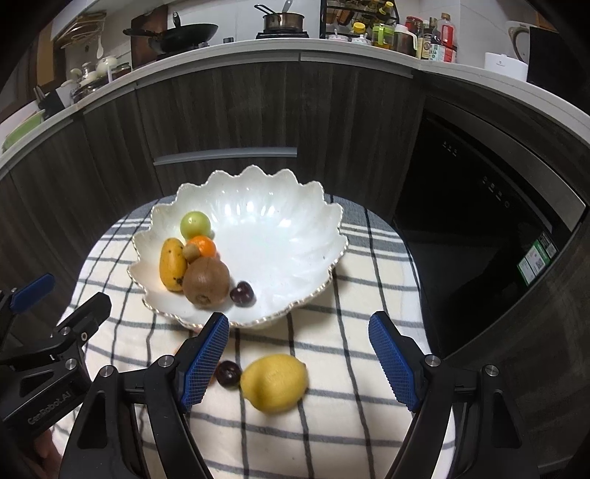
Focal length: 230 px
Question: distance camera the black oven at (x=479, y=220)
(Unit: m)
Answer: about 0.368 metres

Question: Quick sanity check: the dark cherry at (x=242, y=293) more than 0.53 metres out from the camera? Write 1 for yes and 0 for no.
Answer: 0

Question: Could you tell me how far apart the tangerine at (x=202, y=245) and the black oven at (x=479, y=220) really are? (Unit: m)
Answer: about 0.524 metres

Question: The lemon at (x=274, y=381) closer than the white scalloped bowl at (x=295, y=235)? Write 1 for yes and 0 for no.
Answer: 1

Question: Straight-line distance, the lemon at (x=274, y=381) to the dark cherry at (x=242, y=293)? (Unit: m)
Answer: about 0.113 metres

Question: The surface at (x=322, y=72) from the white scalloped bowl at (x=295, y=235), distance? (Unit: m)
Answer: about 0.554 metres

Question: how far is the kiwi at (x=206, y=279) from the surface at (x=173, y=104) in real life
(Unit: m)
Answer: about 0.727 metres

